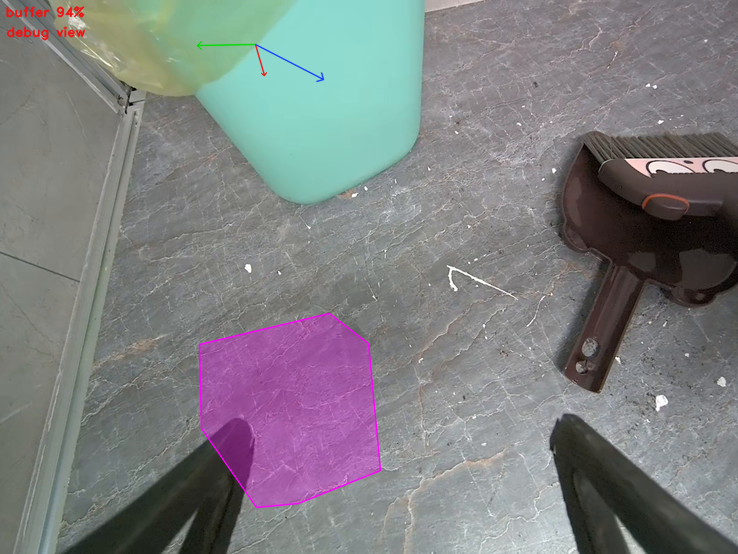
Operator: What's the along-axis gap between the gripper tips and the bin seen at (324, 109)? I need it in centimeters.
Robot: ~20.2cm.
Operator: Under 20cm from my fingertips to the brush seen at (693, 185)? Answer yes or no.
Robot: No.
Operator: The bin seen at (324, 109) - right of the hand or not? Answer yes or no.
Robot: No.
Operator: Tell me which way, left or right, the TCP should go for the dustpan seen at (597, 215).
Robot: Right.
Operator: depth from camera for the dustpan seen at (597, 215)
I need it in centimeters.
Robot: ~29.8cm.
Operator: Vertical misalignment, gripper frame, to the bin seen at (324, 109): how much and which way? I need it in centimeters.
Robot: Up: 8.0cm.
